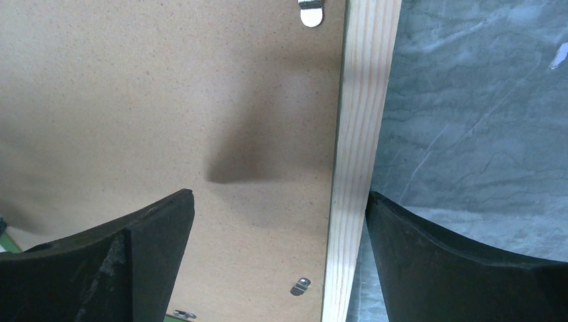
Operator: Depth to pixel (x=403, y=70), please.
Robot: 11.3 cm
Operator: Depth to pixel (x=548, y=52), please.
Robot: 9.8 cm
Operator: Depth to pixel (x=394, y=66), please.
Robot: 11.3 cm
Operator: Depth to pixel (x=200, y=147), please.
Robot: 16.0 cm
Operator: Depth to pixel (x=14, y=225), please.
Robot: 26.4 cm
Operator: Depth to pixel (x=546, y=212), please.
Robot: 13.1 cm
